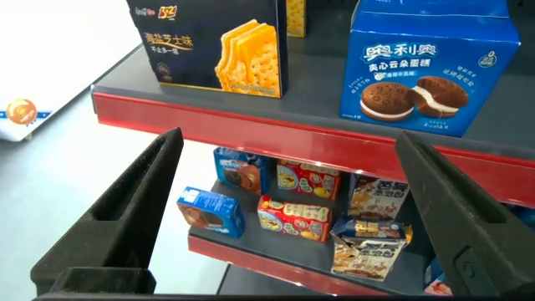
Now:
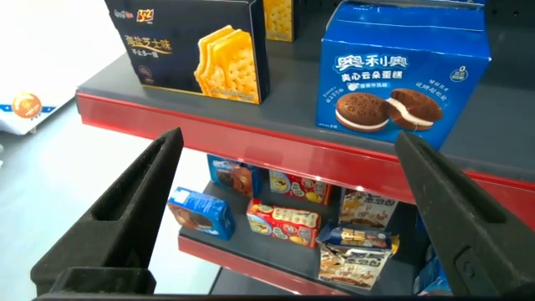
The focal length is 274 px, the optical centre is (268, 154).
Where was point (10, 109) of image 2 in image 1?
[4, 115]
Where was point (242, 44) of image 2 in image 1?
[267, 38]
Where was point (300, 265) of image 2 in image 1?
[312, 260]
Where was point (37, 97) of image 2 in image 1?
[31, 102]
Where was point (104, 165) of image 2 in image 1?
[103, 169]
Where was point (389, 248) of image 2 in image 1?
[404, 238]
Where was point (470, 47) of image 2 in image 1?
[498, 33]
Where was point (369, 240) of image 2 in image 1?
[382, 231]
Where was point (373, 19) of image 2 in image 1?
[399, 10]
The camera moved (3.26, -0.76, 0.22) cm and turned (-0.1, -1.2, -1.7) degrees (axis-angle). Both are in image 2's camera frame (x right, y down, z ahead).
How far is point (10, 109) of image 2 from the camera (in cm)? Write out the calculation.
Match in image 1: (4, 115)
Lens distortion: small
With the camera's turn undone = (4, 115) rotated by (0.1, 1.2, 1.7) degrees = (16, 108)
Parallax in x = 16 - 10 = 6 px, too small to triangulate
Depth by eye ≈ 141.6 cm
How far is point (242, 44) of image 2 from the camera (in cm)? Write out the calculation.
Match in image 1: (267, 38)
Lens distortion: small
With the camera's turn undone = (267, 38) rotated by (0.1, 1.2, 1.7) degrees = (276, 38)
Parallax in x = 276 - 242 = 34 px
Pixels from centre = 276 - 268 = 8 px
Depth = (focal length × move right - pixels from centre × move ahead) / parallax = (274 × 3.26 - 8 × 0.22) / 34 = (893.24 - 1.76) / 34 = 891.48 / 34 = 26.2 cm
